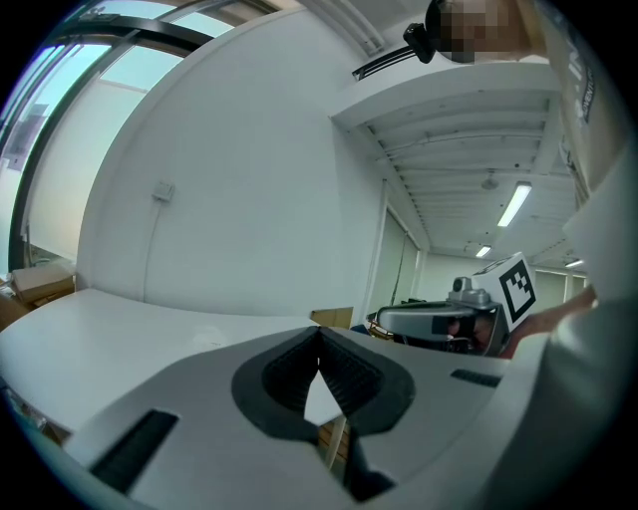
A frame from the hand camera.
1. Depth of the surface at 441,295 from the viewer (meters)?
The surface at 441,295 sits 3.403 m from the camera.
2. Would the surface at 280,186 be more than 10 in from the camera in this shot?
Yes
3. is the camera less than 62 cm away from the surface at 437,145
No
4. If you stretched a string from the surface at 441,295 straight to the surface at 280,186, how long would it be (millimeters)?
The surface at 280,186 lies at a distance from the surface at 441,295 of about 4680 mm.
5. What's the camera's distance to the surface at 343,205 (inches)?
The surface at 343,205 is at a depth of 48.8 in.
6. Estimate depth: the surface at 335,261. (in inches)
The surface at 335,261 is at a depth of 48.8 in.
